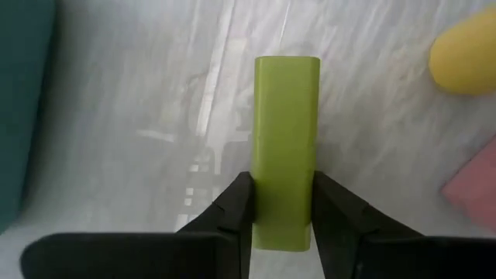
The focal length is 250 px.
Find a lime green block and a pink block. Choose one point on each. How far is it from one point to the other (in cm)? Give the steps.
Lime green block: pixel (287, 74), depth ≈ 8.7 cm
Pink block: pixel (469, 191), depth ≈ 10.0 cm
Gap across the image ≈ 8.7 cm
Depth gap = 10.0 - 8.7 = 1.3 cm
Total distance = √(gap across the image² + depth gap²) = √(8.7² + 1.3²) = 8.8 cm
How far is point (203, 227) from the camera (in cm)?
6.2
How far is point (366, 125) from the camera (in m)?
0.11
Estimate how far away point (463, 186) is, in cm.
10.3
